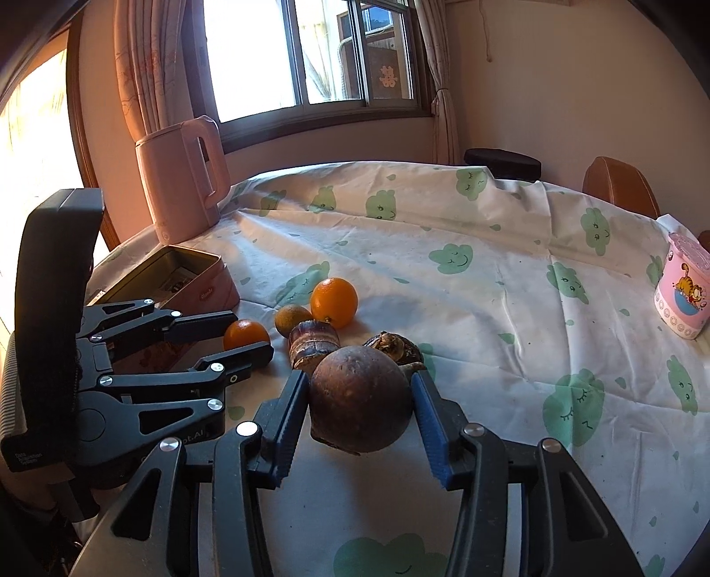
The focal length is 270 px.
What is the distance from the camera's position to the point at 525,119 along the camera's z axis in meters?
1.497

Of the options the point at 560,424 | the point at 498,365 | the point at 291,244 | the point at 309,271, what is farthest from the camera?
the point at 291,244

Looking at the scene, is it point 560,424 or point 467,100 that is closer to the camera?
point 560,424

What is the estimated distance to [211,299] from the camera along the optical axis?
0.706ft

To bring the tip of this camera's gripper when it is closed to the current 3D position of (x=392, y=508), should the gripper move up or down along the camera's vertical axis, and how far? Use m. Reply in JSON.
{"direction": "down", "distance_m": 0.061}

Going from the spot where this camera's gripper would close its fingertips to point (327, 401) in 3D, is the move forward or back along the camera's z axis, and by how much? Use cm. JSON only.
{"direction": "back", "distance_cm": 2.9}

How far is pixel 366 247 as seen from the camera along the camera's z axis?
292 mm

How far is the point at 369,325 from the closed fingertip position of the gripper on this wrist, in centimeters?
7.6

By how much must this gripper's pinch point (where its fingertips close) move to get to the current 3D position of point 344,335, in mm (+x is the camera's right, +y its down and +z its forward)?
(-11, -15, 67)

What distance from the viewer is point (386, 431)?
0.321ft

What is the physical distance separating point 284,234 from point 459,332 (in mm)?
241

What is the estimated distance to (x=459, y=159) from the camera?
1985mm

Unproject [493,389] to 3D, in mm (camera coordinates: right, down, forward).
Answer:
(83, 51, 146)

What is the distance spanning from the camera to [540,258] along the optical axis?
24.4 centimetres

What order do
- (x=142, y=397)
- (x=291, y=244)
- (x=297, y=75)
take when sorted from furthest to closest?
(x=297, y=75) → (x=291, y=244) → (x=142, y=397)

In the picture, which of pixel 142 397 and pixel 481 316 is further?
pixel 481 316

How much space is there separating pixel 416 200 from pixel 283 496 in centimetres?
33.3

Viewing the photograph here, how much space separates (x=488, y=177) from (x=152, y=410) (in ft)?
1.295

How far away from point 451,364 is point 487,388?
29mm

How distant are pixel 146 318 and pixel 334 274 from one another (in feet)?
0.545

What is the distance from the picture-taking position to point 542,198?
0.261 m

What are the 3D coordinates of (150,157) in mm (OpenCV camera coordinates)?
(-348, -248, 306)

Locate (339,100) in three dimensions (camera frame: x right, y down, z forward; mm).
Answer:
(-112, -1226, 1293)

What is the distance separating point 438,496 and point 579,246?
11.82 inches

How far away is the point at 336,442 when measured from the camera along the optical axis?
0.100 metres

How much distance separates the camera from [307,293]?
240 mm

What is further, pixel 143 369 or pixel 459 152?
pixel 459 152
